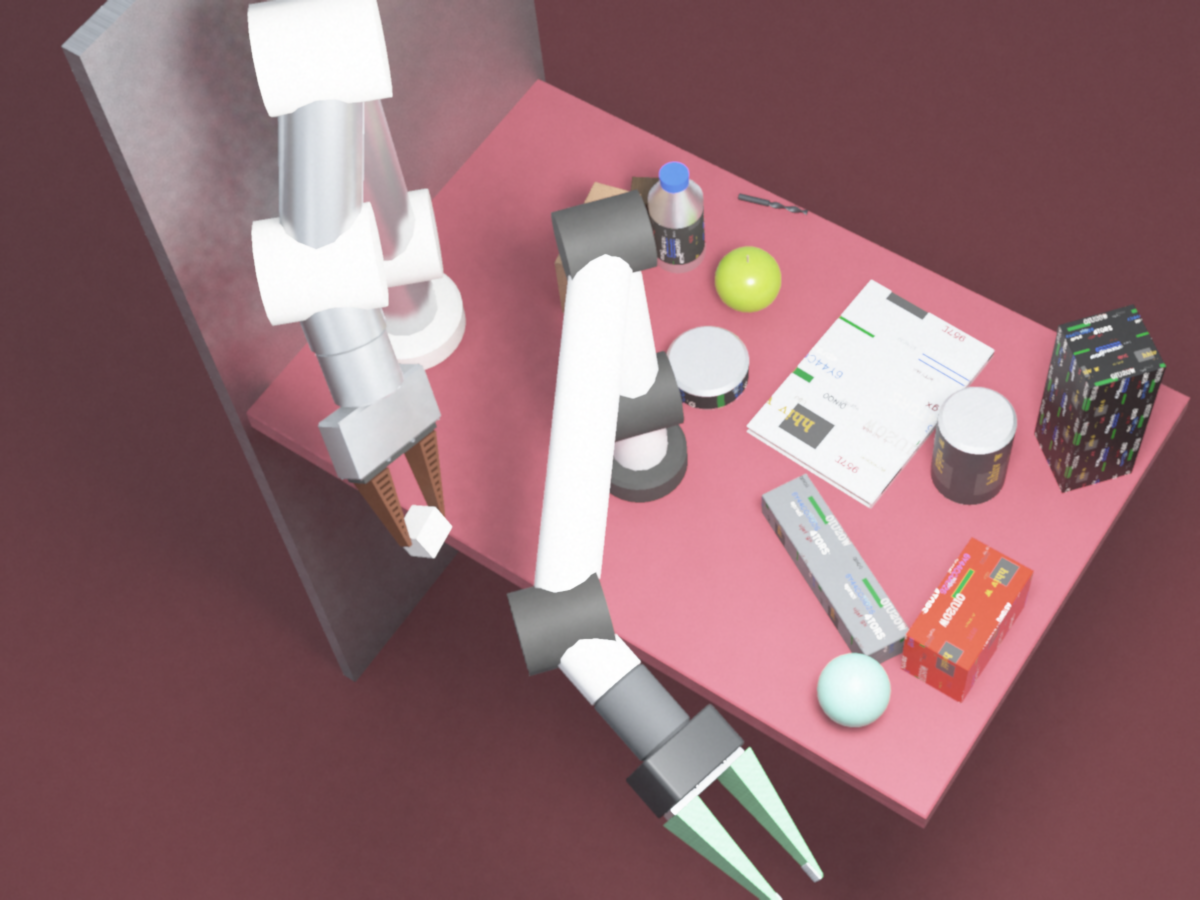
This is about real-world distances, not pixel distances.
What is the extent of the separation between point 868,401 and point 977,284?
37.56 inches

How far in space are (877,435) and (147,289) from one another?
1.418 m

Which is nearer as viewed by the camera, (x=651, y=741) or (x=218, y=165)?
(x=651, y=741)

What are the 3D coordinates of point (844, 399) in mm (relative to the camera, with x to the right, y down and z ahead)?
(248, -51, 2011)

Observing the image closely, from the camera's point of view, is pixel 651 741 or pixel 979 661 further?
pixel 979 661

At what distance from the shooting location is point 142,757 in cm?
261.5

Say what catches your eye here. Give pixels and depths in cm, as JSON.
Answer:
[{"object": "ball", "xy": [853, 690], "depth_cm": 179.3}, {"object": "bottle", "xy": [677, 219], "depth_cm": 203.7}]

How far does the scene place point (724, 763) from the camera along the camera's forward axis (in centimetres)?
167.7

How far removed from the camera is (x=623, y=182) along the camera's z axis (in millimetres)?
2185

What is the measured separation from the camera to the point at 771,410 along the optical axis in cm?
201.0

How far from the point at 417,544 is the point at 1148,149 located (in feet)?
5.427

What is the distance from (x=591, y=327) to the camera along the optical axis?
1.729 m

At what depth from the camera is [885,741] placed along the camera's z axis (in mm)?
1835

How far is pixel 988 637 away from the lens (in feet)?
5.892

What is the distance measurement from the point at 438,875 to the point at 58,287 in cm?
112.3

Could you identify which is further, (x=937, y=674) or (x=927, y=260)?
(x=927, y=260)

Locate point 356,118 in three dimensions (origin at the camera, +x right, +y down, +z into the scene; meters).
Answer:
(-0.199, -0.271, 1.622)

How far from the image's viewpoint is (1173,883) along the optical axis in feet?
7.981
